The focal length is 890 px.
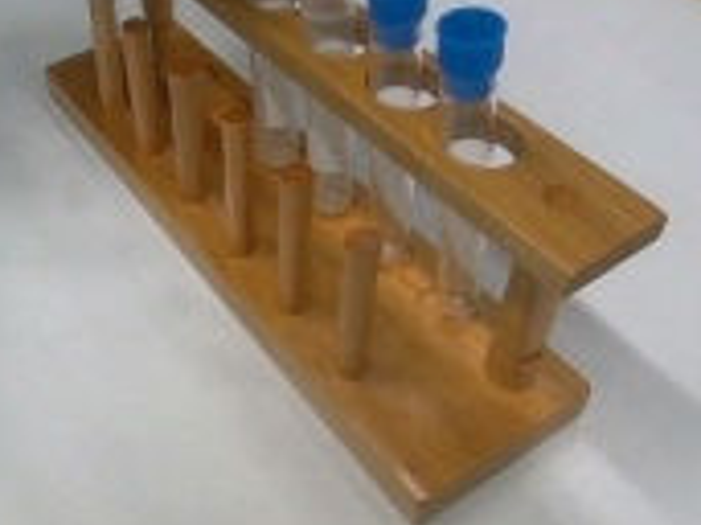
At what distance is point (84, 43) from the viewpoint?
0.407 meters

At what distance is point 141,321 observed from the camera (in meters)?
0.300

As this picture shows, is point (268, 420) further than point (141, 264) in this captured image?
No

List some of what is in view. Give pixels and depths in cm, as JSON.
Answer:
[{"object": "rack", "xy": [436, 412], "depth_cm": 27.1}]

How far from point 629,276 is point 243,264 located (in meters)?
0.136

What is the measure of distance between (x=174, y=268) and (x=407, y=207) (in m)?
0.087

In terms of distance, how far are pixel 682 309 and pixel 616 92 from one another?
4.80 inches

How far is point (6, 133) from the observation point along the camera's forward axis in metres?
0.358

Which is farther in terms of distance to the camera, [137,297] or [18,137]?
[18,137]

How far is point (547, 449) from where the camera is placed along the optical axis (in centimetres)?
28.4

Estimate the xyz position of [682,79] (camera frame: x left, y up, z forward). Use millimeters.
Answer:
(-144, 82, 418)

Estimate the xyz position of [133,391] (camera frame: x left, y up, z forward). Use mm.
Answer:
(69, -41, 281)

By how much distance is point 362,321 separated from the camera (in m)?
0.256

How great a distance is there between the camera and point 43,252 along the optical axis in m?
0.316

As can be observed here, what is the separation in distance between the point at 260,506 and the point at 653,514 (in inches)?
4.33

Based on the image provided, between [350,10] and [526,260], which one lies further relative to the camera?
[350,10]

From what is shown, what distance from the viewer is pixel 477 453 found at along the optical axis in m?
0.263

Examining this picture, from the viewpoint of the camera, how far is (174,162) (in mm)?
334
